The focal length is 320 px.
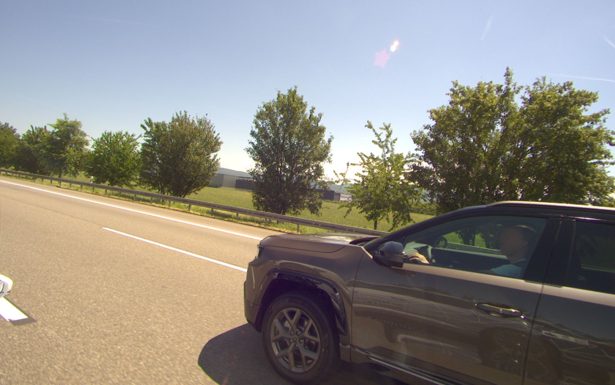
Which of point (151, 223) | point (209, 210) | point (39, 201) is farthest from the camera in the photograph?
point (209, 210)

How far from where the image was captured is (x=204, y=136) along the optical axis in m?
26.4

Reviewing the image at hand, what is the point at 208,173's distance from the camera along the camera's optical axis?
25.9 m

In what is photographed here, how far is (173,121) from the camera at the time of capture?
27.1m

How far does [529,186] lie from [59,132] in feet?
155

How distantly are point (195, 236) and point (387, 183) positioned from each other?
11987mm

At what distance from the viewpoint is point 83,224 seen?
9330 mm

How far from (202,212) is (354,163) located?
413 inches

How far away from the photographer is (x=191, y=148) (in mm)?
24649

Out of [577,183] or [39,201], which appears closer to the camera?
[577,183]

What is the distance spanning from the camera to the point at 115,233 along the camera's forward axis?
28.5 ft

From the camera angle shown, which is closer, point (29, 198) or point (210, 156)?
point (29, 198)

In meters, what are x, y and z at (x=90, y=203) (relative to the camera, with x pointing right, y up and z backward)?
(-11.44, -0.13, -16.56)

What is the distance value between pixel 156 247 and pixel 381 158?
50.9ft

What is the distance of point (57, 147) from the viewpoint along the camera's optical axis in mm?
37735

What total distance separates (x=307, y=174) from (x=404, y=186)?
580 cm

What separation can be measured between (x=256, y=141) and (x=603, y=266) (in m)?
20.9

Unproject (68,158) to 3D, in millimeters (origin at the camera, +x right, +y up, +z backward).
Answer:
(-28381, 4821, -37346)

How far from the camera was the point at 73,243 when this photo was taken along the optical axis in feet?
22.3

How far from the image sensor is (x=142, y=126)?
26.8 metres

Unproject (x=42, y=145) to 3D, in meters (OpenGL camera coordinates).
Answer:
(-31.28, 6.30, -37.06)

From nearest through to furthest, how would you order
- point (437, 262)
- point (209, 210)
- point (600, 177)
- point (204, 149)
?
point (437, 262)
point (600, 177)
point (209, 210)
point (204, 149)
